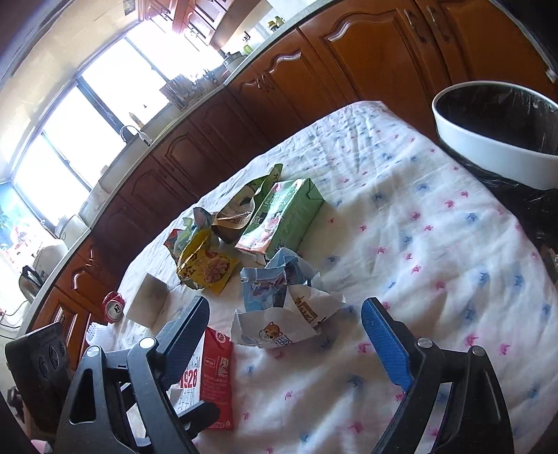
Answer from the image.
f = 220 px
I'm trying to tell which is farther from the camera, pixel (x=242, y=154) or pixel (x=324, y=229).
Of pixel (x=242, y=154) and pixel (x=324, y=229), the more distant from the viewpoint is pixel (x=242, y=154).
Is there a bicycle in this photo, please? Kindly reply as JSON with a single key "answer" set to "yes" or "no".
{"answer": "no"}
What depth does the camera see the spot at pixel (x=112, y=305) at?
The distance from the camera to the spot at pixel (x=112, y=305) is 366mm.
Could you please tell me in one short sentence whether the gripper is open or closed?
The gripper is open.
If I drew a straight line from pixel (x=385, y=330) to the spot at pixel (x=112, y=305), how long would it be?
The real-world distance between pixel (x=385, y=330) and the spot at pixel (x=112, y=305) is approximately 538mm.
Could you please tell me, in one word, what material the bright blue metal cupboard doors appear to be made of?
Wood
